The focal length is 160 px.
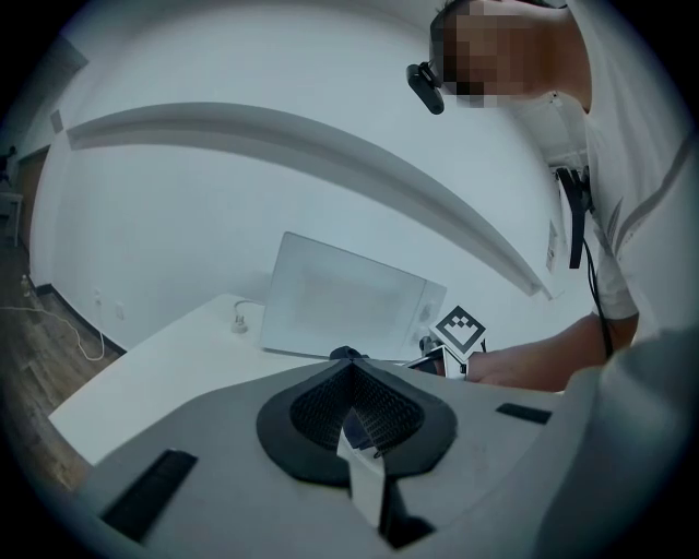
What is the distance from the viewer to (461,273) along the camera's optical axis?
976mm

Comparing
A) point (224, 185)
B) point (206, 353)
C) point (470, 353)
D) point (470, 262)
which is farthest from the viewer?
point (470, 262)

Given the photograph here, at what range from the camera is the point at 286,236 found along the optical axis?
287mm

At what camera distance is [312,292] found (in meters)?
0.324

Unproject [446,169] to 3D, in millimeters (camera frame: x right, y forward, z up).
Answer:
(473, 653, 537)

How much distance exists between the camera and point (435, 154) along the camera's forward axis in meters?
0.626

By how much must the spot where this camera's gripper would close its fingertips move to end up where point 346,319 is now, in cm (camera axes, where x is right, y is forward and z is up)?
(-1.4, 24.9, -3.7)

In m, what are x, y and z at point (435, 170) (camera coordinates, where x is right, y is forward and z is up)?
(0.399, 0.637, 0.506)

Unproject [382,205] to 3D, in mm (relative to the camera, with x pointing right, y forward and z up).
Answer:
(165, 774, 366)

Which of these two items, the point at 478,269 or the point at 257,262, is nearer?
the point at 257,262

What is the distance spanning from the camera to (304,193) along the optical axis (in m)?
0.675

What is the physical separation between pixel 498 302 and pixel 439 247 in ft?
3.043

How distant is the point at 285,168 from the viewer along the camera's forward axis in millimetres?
635

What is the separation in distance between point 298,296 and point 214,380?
0.701 ft

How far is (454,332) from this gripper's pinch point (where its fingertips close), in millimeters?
156

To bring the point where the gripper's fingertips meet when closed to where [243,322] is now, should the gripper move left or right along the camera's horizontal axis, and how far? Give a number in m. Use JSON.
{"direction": "left", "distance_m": 0.278}

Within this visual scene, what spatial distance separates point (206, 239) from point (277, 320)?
627 millimetres

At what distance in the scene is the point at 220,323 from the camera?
352mm

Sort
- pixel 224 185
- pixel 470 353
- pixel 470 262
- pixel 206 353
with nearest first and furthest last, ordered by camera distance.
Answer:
pixel 470 353 < pixel 206 353 < pixel 224 185 < pixel 470 262

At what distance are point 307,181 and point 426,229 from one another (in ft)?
2.202

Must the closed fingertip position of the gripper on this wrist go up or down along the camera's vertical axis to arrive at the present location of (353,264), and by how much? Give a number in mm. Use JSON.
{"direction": "up", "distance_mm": 83}

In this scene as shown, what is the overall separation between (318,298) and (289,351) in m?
0.135

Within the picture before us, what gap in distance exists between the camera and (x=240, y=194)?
60.4 centimetres

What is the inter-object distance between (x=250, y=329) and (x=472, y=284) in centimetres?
131.0

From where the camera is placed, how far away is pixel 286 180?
646 millimetres

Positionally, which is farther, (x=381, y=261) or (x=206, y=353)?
(x=381, y=261)
